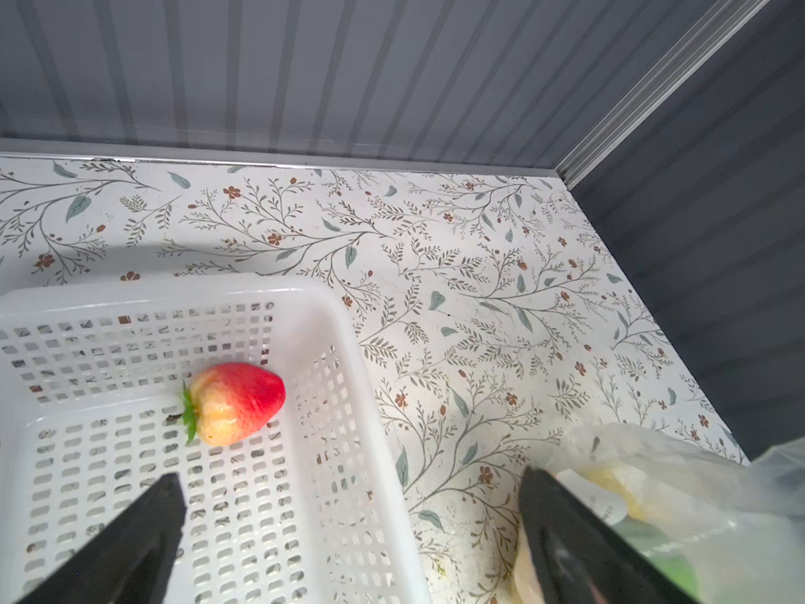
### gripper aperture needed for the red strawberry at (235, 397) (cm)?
7.3 centimeters

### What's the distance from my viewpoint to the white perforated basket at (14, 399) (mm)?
248 millimeters

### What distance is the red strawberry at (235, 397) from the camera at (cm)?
26.0 centimeters

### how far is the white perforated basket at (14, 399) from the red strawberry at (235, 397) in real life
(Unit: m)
0.152 meters

